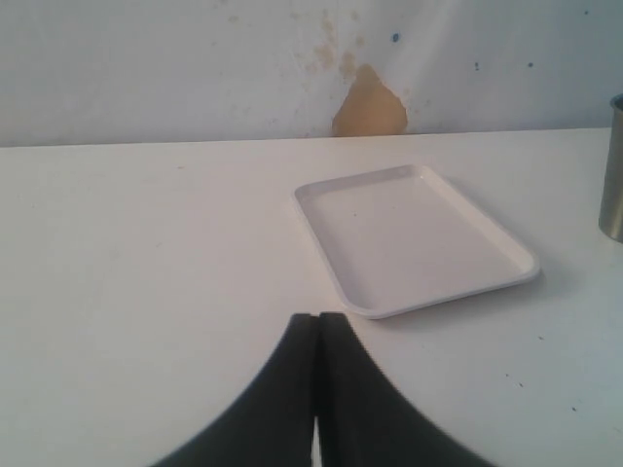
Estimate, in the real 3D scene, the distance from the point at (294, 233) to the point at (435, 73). Approximately 35.8cm
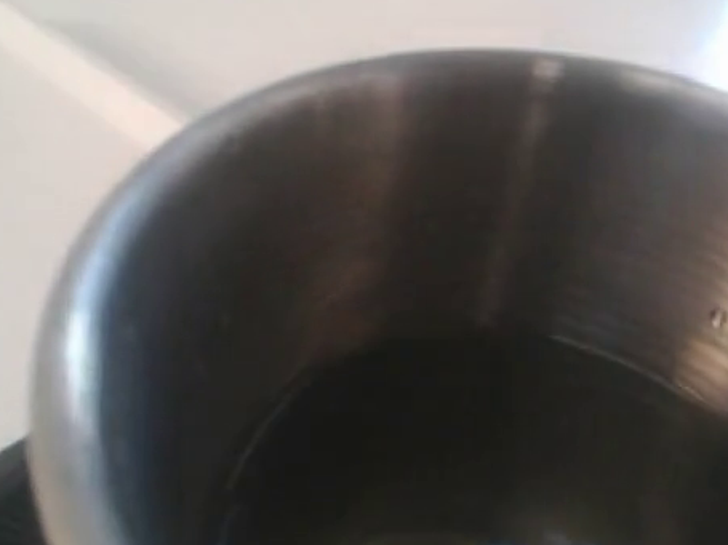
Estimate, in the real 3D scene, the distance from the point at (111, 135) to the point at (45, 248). Approximately 7.2cm
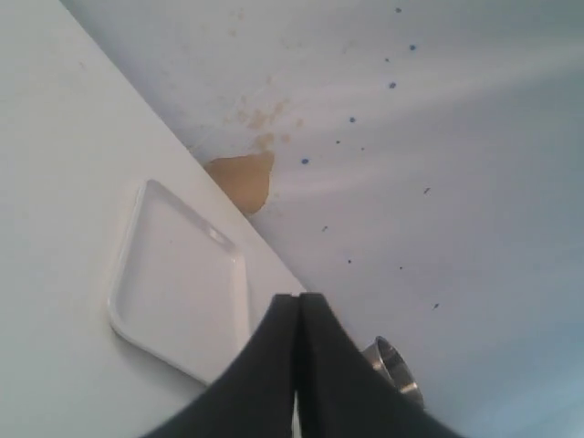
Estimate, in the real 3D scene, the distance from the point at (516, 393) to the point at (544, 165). Approximately 42.7cm
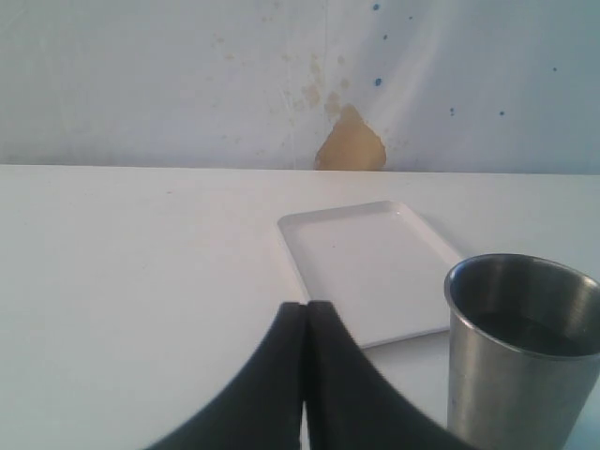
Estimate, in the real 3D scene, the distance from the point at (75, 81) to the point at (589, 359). Approximately 74.9cm
